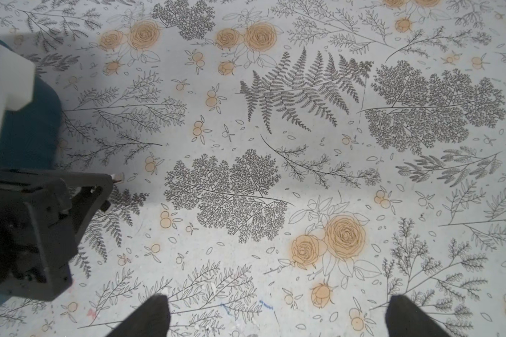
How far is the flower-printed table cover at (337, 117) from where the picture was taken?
About 26.9 centimetres.

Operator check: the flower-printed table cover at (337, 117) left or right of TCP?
Right.

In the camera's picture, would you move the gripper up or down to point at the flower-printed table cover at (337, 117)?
Up.

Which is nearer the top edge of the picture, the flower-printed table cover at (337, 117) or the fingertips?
The flower-printed table cover at (337, 117).

